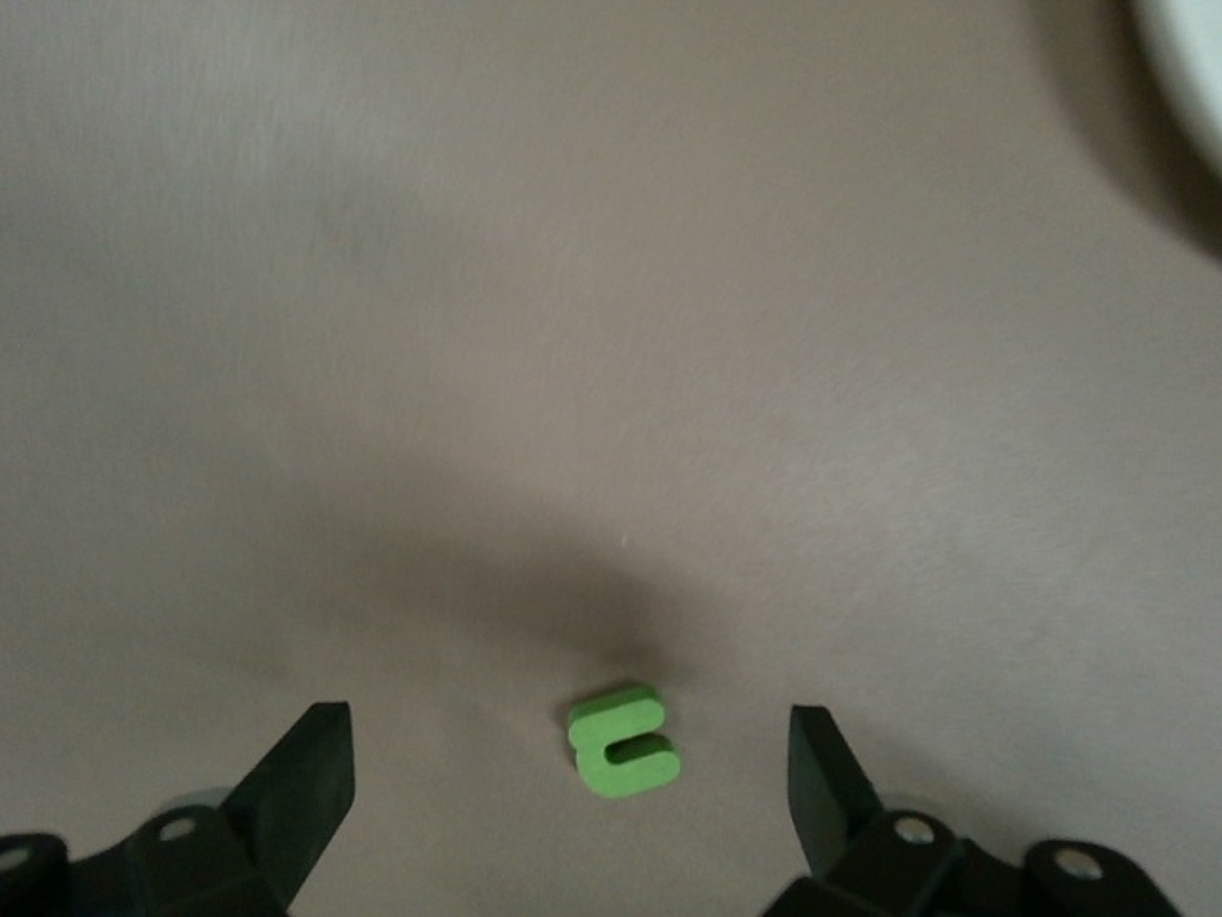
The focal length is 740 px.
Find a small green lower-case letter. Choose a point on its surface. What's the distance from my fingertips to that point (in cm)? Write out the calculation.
Where the fingertips would meet: pixel (570, 746), depth: about 16.4 cm
Small green lower-case letter: pixel (625, 759), depth: about 18.0 cm
Ahead = object depth - fingertip depth = 18.0 - 16.4 = 1.6 cm
Right of the fingertips: about 1.2 cm
Down from the fingertips: about 0.9 cm
Total distance = sqrt(ahead^2 + right^2 + down^2) = sqrt(1.6^2 + 1.2^2 + 0.9^2) = 2.2 cm
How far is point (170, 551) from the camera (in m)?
0.17
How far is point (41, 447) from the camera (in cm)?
16.8
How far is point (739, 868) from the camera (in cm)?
19.2
